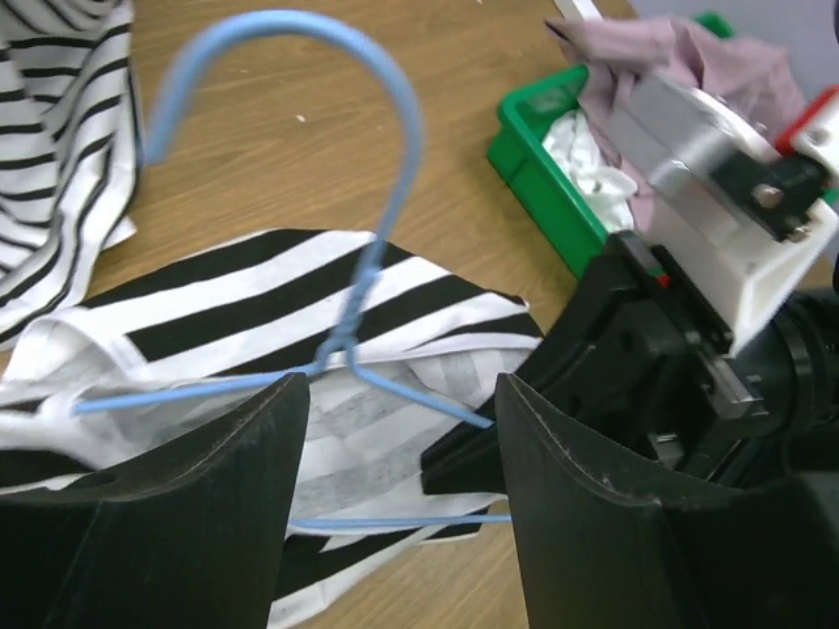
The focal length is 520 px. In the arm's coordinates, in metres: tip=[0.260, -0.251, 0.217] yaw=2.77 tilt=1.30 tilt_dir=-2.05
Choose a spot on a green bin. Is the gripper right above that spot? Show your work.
Green bin: pixel (525, 157)
Where the gripper would land: (322, 454)
Offset right in the picture ≈ 0.147 m
Offset up in the picture ≈ 0.243 m
Picture right, in the arm's axes = (cos(yaw), sin(yaw)) = (cos(2.77), sin(2.77)) = (-0.932, 0.363)
Picture up, in the arm's axes = (-sin(yaw), cos(yaw)) = (-0.363, -0.932)
Move = offset right · picture right + offset up · picture up = 0.147 · (-0.932, 0.363) + 0.243 · (-0.363, -0.932) = (-0.225, -0.173) m
Goal = tip + move = (0.260, -0.251) + (-0.225, -0.173) = (0.035, -0.424) m
Distance to move = √((-0.225)² + (-0.173)²) = 0.284 m
Lined up (within 0.02 m)? 0.284 ≥ 0.02, so no
